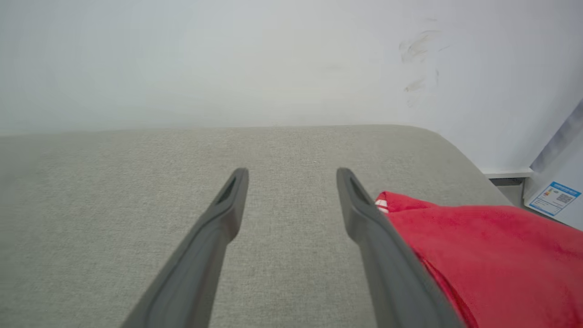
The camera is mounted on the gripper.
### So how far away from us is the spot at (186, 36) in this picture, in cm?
It's 46 centimeters away.

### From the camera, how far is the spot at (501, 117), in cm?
It's roughly 58 centimeters from the lens.

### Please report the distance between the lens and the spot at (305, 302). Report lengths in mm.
Approximately 187 millimeters.

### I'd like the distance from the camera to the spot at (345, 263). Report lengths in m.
Around 0.21 meters.

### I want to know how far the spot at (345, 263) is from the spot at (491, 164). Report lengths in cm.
Roughly 74 centimeters.

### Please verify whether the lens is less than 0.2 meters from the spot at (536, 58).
No.

